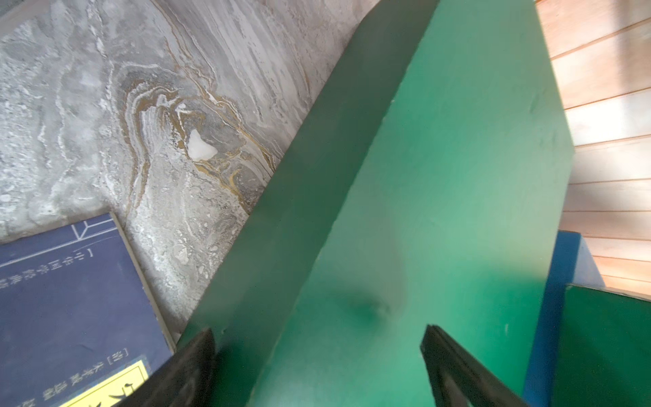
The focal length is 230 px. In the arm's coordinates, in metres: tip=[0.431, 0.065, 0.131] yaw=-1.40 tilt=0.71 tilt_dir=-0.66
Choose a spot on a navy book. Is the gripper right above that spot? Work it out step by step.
Navy book: pixel (84, 335)
Where the gripper would land: (320, 337)
Offset right in the picture ≈ -0.096 m
Offset up in the picture ≈ -0.020 m
Picture right, in the arm's axes = (cos(yaw), sin(yaw)) = (cos(-1.40), sin(-1.40)) = (0.170, -0.985)
Picture up, in the arm's axes = (-sin(yaw), cos(yaw)) = (0.985, 0.170)
Move = offset right * picture right + offset up * picture up = -0.096 * (0.170, -0.985) + (-0.020) * (0.985, 0.170) = (-0.036, 0.091) m
New position = tip + move = (0.431, 0.065) + (-0.036, 0.091) = (0.395, 0.156) m
Length of the move = sqrt((-0.036)^2 + 0.091^2) = 0.098 m
Lined up (within 0.02 m)? 0.098 >= 0.02, so no
